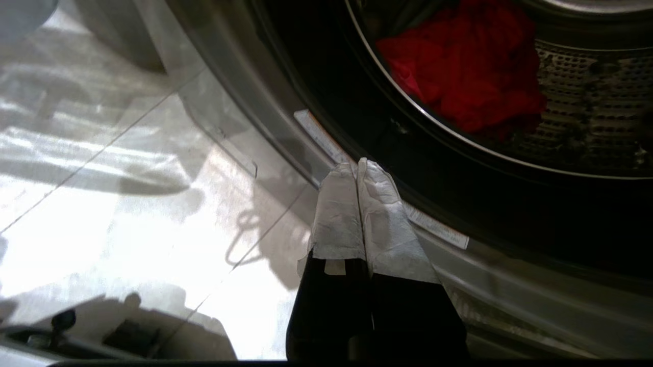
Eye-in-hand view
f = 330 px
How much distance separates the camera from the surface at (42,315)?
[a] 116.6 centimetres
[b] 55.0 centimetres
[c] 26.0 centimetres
b
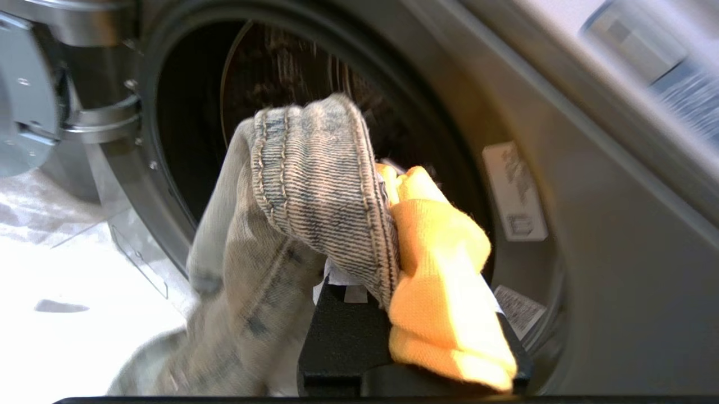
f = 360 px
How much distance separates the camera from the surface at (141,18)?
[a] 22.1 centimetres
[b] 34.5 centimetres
b
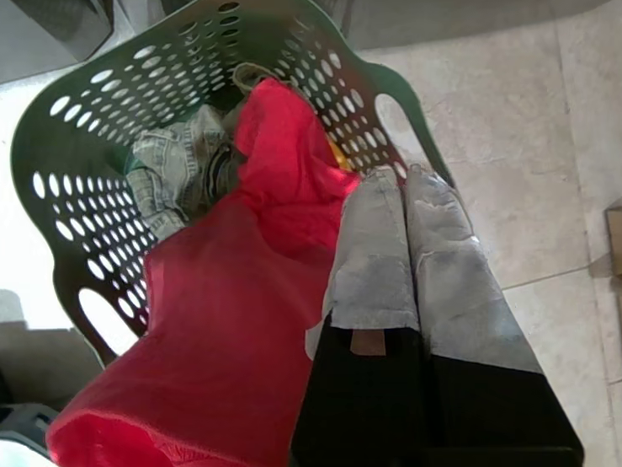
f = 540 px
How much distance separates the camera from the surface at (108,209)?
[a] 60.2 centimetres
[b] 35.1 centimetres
a
